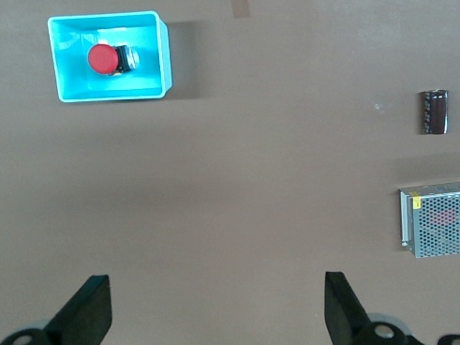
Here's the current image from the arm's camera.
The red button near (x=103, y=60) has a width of 0.037 m.
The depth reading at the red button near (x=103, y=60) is 0.457 m.
